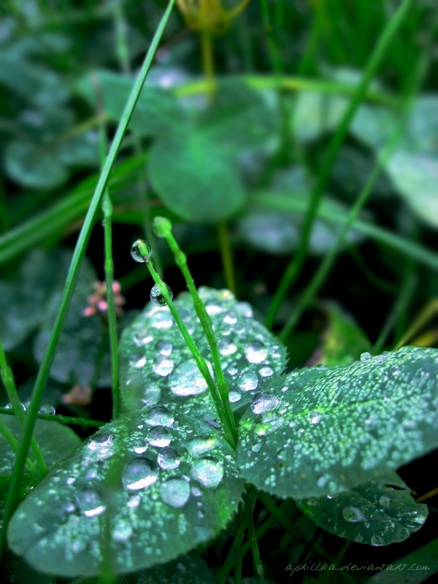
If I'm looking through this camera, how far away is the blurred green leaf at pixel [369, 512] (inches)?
About 3.1 in from the camera.
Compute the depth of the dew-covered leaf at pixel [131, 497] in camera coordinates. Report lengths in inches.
Somewhere near 2.8 in.
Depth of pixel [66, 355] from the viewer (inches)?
Roughly 4.1 in from the viewpoint.
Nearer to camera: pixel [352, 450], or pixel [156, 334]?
I'd say pixel [352, 450].
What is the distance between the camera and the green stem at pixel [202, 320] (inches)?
Depth: 2.9 in.
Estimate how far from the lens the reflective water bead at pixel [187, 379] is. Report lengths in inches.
3.3 in from the camera.
